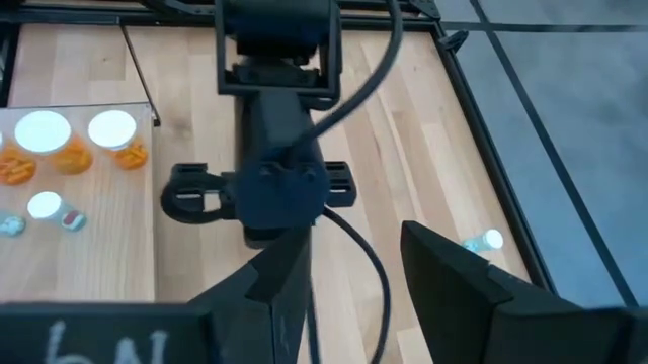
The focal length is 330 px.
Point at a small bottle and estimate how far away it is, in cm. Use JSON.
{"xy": [113, 125], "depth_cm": 34.9}
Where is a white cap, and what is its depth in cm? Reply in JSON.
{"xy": [44, 129], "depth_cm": 32.9}
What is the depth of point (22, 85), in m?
0.460
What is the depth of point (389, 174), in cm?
53.0
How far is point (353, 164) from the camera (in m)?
0.523
